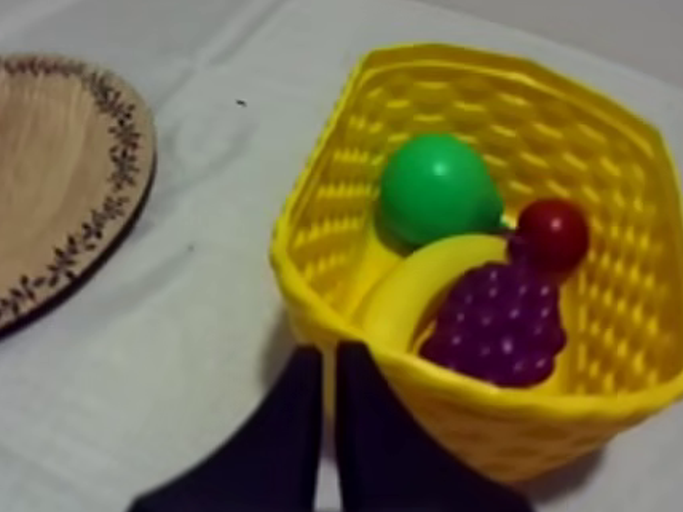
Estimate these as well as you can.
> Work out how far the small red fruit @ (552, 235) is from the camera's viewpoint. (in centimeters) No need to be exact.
It's roughly 35 centimeters from the lens.
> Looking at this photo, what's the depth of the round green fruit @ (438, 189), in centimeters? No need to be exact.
It's about 34 centimeters away.
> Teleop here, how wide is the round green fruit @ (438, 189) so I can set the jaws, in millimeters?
Close to 66 millimeters.
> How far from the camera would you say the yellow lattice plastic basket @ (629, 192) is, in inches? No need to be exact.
Roughly 13 inches from the viewpoint.
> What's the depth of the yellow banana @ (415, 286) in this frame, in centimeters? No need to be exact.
The depth is 31 centimeters.
